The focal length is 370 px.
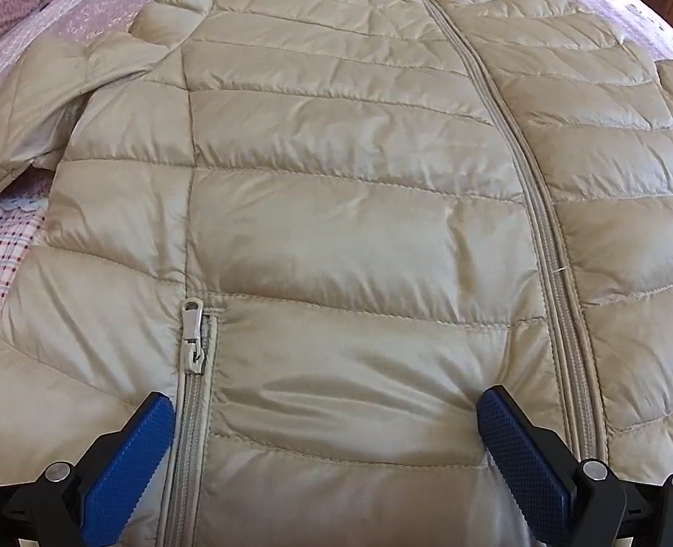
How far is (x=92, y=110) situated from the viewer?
0.447 ft

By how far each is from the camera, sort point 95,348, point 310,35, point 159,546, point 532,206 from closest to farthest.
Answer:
point 159,546 → point 95,348 → point 532,206 → point 310,35

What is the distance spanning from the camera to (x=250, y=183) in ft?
0.412

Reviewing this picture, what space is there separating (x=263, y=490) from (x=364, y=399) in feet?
0.111

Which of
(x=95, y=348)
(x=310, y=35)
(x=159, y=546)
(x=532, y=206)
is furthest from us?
(x=310, y=35)

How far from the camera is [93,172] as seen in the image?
0.420 ft

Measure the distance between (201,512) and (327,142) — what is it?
127mm

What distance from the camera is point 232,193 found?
0.408 feet

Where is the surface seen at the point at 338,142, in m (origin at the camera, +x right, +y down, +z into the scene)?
(0.001, -0.049, 0.131)

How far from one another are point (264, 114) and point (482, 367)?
0.123 m

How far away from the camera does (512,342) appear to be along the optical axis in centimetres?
9.5

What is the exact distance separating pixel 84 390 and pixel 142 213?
0.067 metres

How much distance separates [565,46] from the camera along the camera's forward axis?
0.194 metres

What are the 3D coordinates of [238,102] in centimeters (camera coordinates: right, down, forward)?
(-4.2, -7.5, 14.5)

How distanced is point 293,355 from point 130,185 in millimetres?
96

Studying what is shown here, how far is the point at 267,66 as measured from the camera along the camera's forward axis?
161 mm

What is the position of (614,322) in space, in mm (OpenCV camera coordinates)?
(91, 14, 95)

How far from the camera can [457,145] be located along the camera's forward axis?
134 mm

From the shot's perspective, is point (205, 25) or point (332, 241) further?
point (205, 25)

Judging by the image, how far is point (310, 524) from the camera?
0.071 metres

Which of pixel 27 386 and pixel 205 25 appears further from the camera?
pixel 205 25

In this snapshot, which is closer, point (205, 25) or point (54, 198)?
point (54, 198)

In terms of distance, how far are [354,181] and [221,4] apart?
0.653ft
